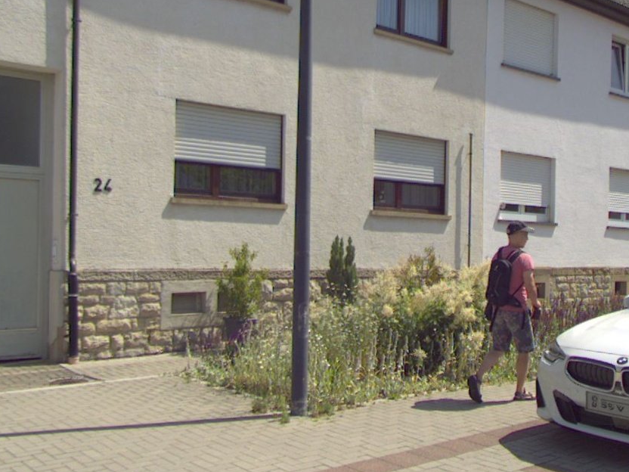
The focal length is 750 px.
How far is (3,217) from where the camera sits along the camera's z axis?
9.27 metres

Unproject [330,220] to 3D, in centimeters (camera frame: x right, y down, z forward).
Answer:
(27, -23, 1190)

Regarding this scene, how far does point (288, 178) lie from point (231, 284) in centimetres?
202

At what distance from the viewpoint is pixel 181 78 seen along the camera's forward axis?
10397 millimetres

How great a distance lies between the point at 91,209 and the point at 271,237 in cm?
272

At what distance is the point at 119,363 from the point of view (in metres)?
9.25

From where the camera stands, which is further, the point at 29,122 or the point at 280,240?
the point at 280,240

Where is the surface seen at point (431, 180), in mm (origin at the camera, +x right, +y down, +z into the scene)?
(2085, -943, 13276)

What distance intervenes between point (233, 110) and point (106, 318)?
3.39 metres

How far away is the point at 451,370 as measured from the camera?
833 centimetres

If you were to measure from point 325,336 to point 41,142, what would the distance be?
4.34 m

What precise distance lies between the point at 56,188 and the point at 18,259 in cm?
95

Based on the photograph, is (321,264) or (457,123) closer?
(321,264)

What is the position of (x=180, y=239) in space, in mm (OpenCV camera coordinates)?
(-1823, 47, 10321)

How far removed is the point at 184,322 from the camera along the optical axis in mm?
10309

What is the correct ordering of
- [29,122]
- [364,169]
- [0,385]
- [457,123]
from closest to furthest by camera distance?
[0,385] → [29,122] → [364,169] → [457,123]

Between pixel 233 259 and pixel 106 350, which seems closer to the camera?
pixel 106 350

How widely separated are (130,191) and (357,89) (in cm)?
422

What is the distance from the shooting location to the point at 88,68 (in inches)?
379

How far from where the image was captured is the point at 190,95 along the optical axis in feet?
34.3

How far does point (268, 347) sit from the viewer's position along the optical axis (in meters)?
7.73

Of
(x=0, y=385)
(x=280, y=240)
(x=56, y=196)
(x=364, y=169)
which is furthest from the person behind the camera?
(x=364, y=169)

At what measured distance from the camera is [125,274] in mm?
9822
